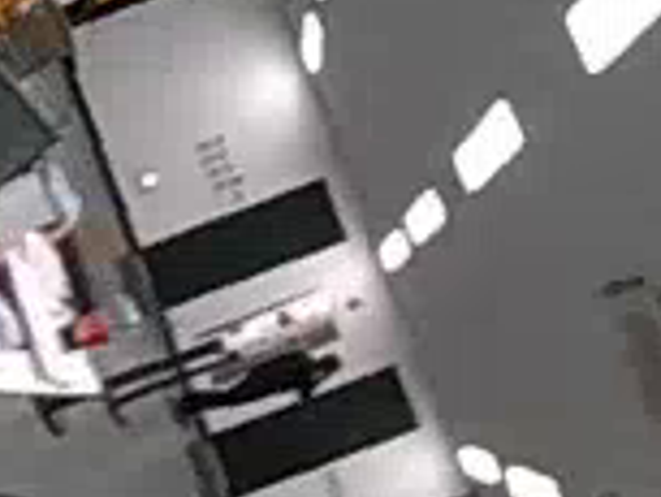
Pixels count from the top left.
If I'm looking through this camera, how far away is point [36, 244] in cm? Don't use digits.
one hundred ninety-three centimetres
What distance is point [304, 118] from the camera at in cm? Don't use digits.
nine hundred sixty-seven centimetres
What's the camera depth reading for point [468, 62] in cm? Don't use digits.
five hundred forty centimetres
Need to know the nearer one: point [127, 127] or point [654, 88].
point [654, 88]
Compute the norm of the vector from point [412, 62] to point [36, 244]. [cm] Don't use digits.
four hundred eighty-two centimetres
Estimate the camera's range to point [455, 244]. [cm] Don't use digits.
seven hundred six centimetres
